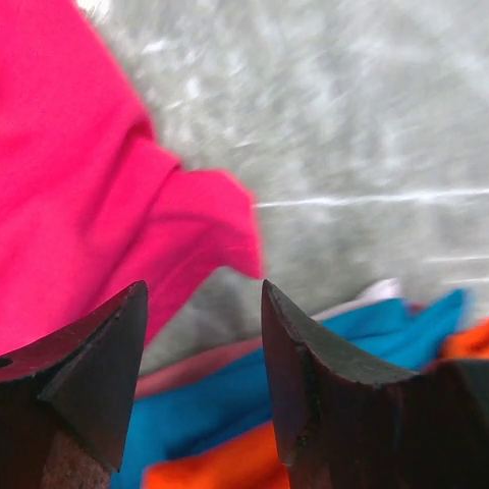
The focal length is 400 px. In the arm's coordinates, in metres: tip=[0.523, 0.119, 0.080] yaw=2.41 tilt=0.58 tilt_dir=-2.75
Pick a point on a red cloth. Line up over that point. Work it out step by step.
Red cloth: pixel (33, 198)
Spot straight below the gripper: (182, 251)
Gap right in the image ≈ -0.059 m
Gap up in the image ≈ 0.032 m
Image right, in the arm's axes = (cos(yaw), sin(yaw)) = (cos(2.41), sin(2.41)) = (-0.744, 0.668)
Image up, in the arm's axes = (-sin(yaw), cos(yaw)) = (-0.668, -0.744)
Move = gap right × image right + gap up × image up = -0.059 × (-0.744, 0.668) + 0.032 × (-0.668, -0.744) = (0.023, -0.063) m
Goal = tip + move = (0.523, 0.119) + (0.023, -0.063) = (0.546, 0.056) m
Distance to move = √(0.023² + (-0.063)²) = 0.067 m
Lined up to begin with (within 0.02 m)? 0.067 ≥ 0.02, so no
